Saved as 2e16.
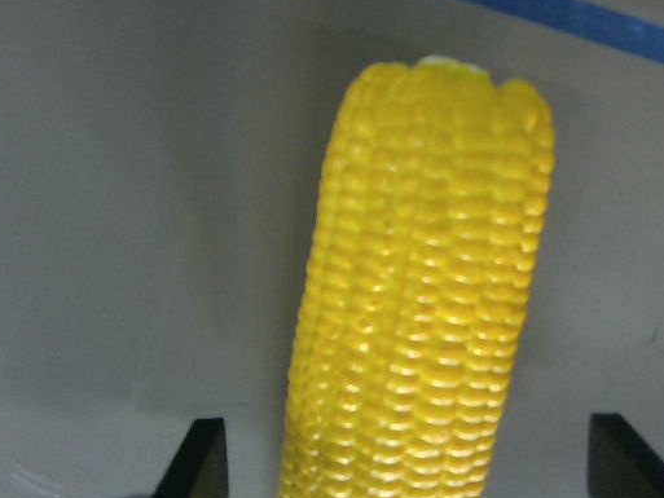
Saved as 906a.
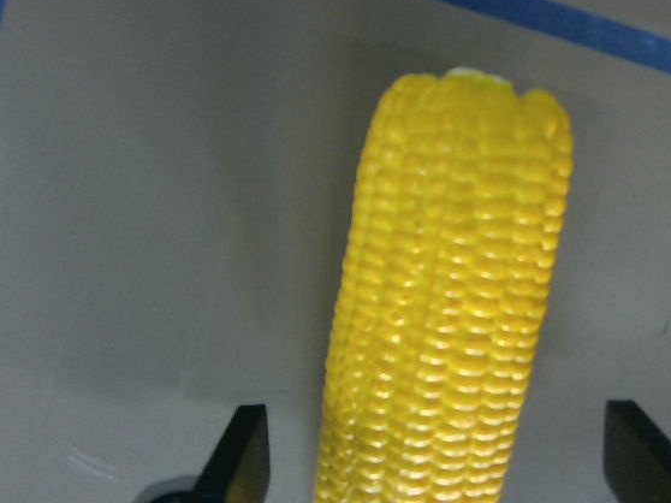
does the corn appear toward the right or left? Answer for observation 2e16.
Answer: right
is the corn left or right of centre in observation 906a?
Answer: right
